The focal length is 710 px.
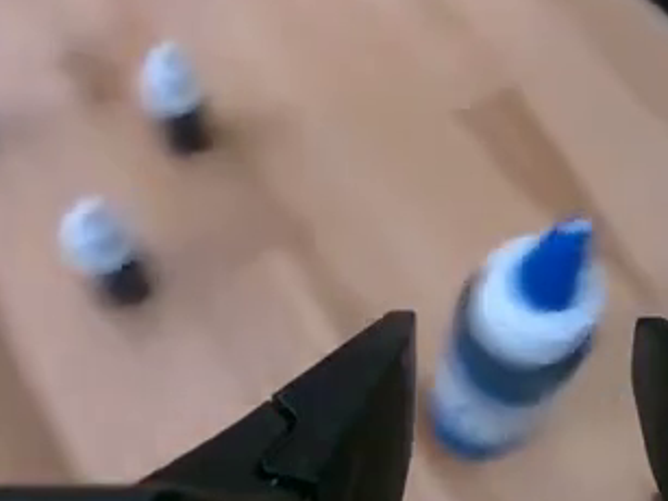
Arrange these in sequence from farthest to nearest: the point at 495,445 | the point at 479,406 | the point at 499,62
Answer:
the point at 499,62
the point at 495,445
the point at 479,406

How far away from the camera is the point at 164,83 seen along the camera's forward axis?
10.30 inches

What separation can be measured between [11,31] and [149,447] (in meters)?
0.202

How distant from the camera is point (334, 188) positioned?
28.8 cm

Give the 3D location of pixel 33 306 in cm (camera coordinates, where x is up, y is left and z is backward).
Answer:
(-1.9, 10.0, -26.6)

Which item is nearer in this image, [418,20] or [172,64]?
[172,64]

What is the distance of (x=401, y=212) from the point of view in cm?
28.1

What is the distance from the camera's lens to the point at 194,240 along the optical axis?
0.277 metres

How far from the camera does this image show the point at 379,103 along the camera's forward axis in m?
0.310

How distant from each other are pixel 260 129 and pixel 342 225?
0.059m

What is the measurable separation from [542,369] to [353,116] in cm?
17.5

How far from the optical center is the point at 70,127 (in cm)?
30.6

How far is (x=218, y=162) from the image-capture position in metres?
0.296

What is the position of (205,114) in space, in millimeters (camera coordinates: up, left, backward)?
(57, 52, -308)

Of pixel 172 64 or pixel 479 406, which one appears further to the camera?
pixel 172 64

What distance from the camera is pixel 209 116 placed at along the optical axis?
308 mm

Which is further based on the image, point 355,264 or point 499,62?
point 499,62

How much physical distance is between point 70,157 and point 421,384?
0.164 metres

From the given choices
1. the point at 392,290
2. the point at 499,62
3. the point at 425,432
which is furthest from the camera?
the point at 499,62

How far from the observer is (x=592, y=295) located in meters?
0.150

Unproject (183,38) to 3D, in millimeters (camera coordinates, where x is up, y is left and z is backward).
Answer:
(96, 66, -332)

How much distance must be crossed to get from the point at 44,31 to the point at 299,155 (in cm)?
13.1

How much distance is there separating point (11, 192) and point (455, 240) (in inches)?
6.59
